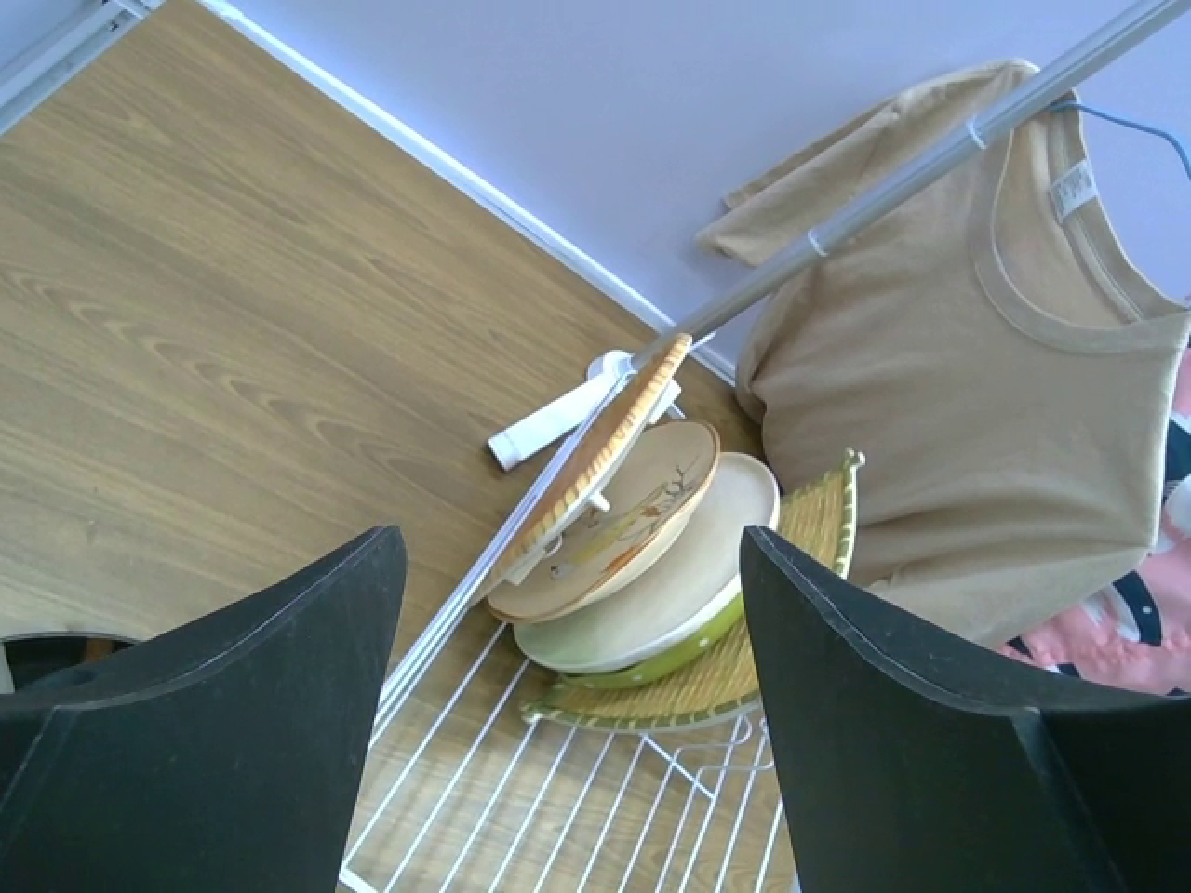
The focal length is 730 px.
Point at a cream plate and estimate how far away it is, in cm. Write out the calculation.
Location: (693, 581)
Opposite edges: (559, 669), (777, 488)
Apparent size = sqrt((777 - 559)^2 + (669 - 488)^2) = 283 px
True size: about 18.0 cm
Depth = focal length * true size / apparent size = 730 * 18.0 / 283 = 46.4 cm
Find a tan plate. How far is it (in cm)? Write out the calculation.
Location: (592, 547)
Opposite edges: (530, 622), (713, 431)
Apparent size = sqrt((713 - 530)^2 + (622 - 431)^2) = 265 px
True size: about 17.3 cm
Depth = focal length * true size / apparent size = 730 * 17.3 / 265 = 47.7 cm
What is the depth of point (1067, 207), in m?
0.500
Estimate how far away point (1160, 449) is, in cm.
42.6
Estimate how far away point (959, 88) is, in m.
0.577
